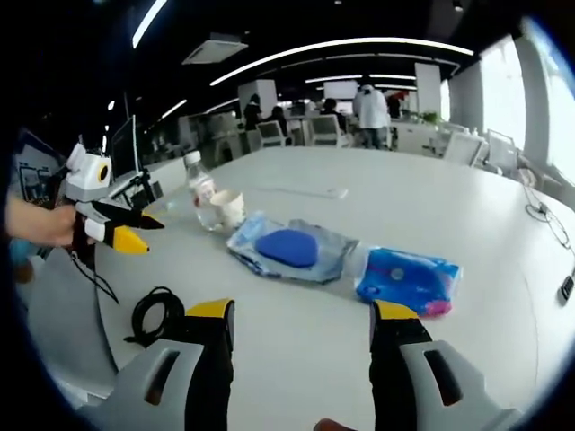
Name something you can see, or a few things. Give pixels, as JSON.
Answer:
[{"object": "cable", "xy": [159, 314]}]

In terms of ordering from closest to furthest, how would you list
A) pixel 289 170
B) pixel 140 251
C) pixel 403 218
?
pixel 140 251, pixel 403 218, pixel 289 170

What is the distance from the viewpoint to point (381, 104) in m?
2.077

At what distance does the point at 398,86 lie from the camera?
370.0 centimetres

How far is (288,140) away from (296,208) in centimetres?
308.4

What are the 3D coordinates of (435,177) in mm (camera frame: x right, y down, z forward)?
(479, -148, 529)

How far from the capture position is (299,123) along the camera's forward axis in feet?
11.339

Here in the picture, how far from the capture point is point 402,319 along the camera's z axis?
7.4cm

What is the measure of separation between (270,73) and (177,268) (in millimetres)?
5726

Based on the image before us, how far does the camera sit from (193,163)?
13.21 inches

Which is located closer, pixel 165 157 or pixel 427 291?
pixel 427 291

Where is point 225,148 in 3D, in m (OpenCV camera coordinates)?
(-1.903, -1.869, 4.514)

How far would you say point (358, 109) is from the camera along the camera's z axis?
2.284 metres

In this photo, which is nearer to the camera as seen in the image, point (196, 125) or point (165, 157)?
point (165, 157)

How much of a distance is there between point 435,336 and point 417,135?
10.102 feet

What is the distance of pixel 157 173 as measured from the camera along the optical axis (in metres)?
1.640

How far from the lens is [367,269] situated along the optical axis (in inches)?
9.17

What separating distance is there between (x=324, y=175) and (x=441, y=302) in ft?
1.689
